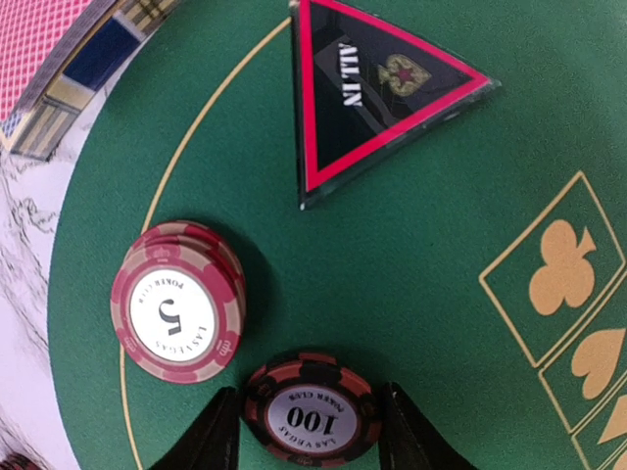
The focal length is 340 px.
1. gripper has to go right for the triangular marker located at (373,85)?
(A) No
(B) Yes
B
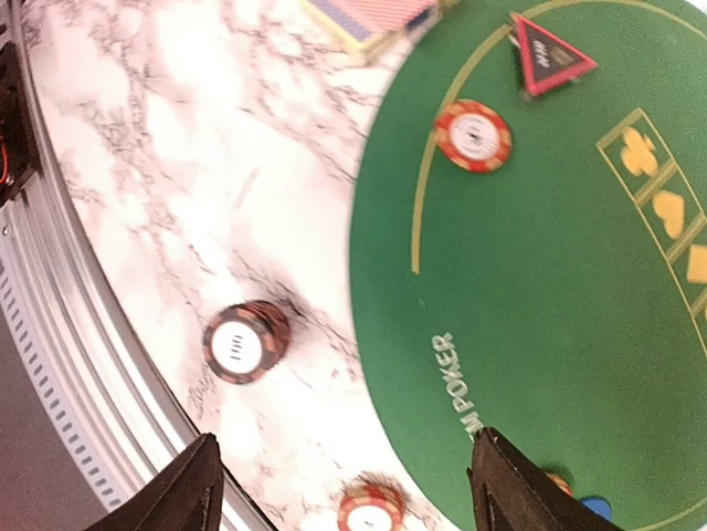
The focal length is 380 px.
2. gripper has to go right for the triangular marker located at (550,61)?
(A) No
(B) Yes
B
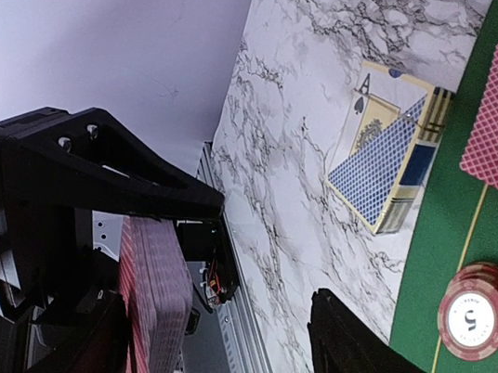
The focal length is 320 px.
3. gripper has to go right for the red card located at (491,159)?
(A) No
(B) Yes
B
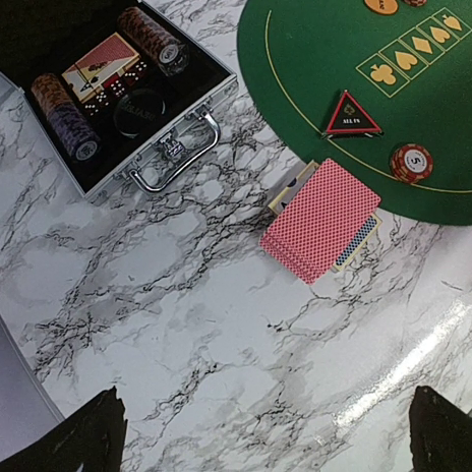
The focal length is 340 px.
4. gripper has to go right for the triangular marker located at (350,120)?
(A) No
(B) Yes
B
